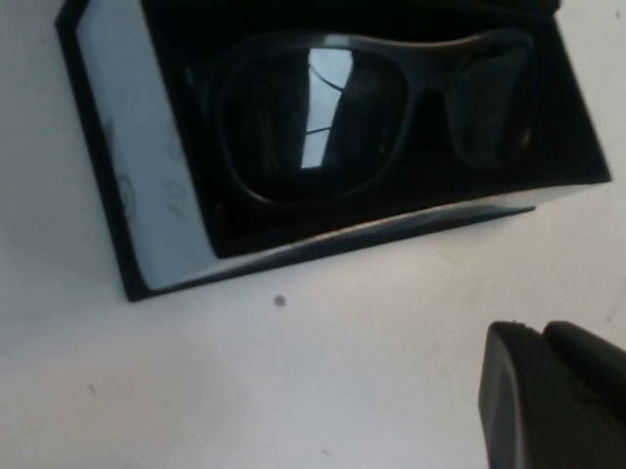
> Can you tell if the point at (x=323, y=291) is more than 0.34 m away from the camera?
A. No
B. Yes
A. No
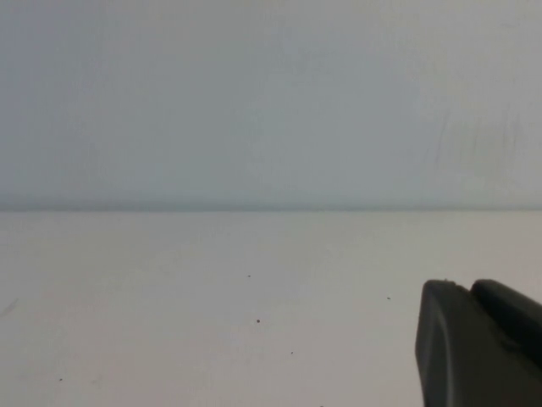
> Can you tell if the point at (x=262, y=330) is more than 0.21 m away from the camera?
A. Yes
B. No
A. Yes
